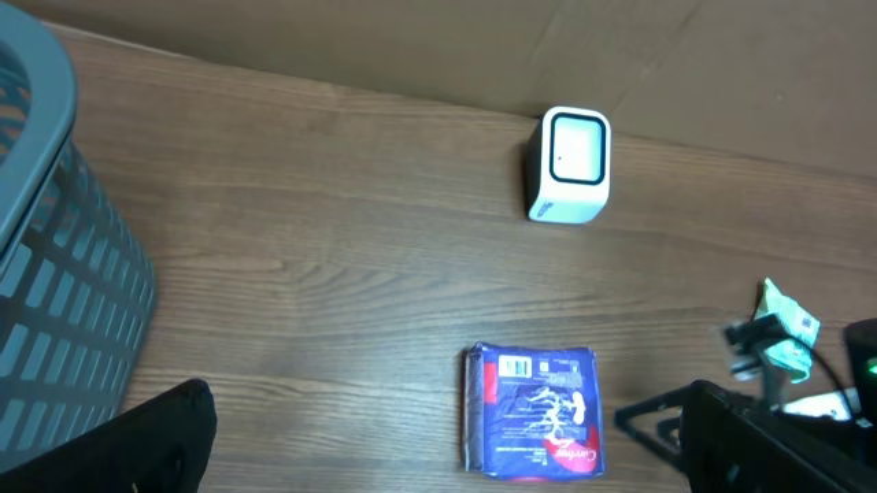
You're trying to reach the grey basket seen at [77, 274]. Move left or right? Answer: left
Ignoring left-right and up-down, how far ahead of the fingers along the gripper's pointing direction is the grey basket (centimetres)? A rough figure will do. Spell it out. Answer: eighteen centimetres
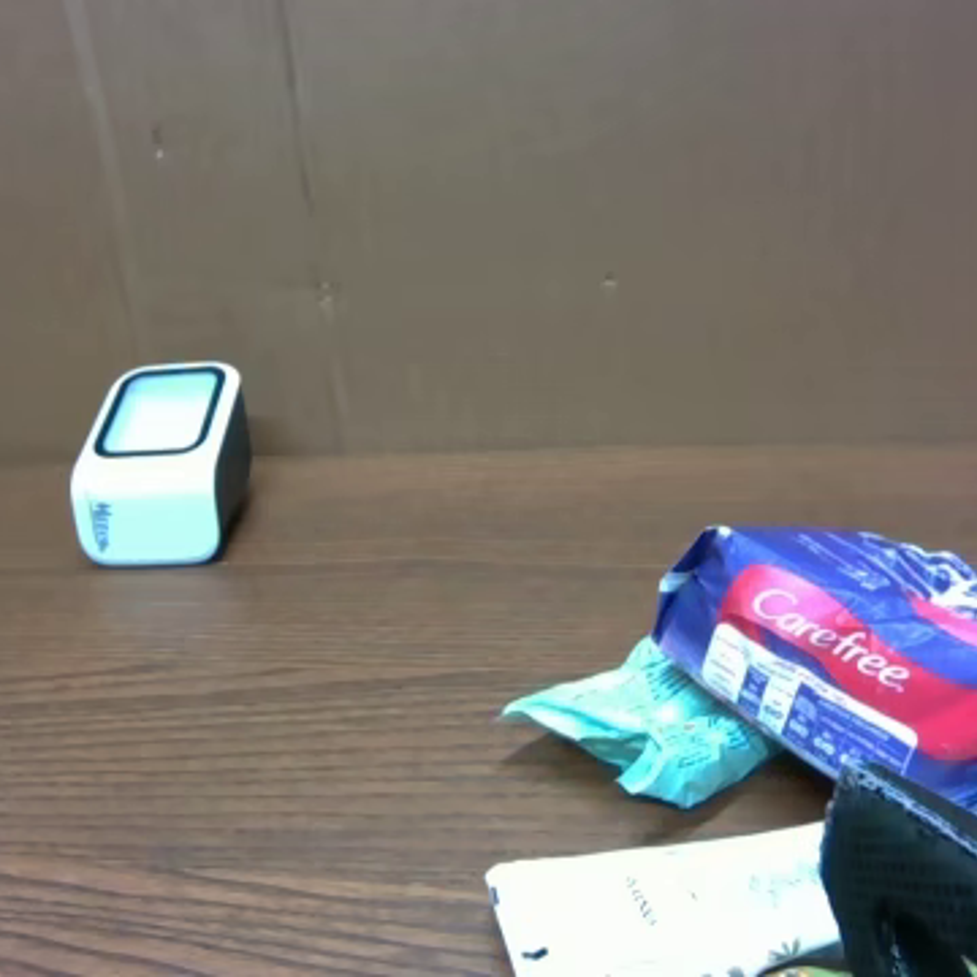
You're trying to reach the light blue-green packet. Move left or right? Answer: right
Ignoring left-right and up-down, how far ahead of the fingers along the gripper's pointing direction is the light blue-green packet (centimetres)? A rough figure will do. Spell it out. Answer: twenty centimetres
